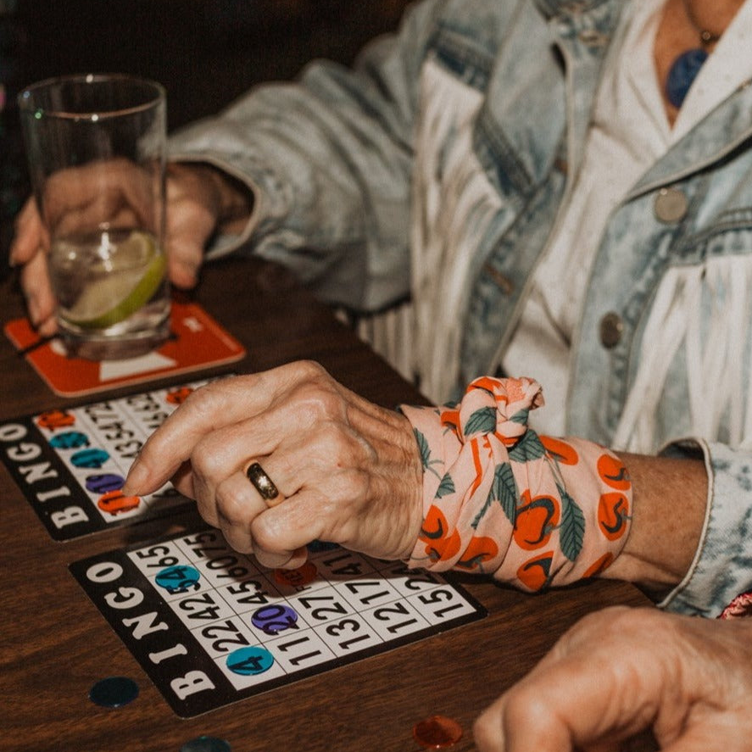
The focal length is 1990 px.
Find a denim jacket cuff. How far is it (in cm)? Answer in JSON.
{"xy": [729, 529], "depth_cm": 96.7}
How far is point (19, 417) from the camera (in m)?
1.03
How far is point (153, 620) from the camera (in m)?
0.88
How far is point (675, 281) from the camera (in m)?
1.14
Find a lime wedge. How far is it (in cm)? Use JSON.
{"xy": [120, 284], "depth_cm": 108.3}
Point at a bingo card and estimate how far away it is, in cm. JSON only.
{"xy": [259, 615], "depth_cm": 88.7}
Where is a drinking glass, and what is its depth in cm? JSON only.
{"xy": [101, 208], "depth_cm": 110.0}
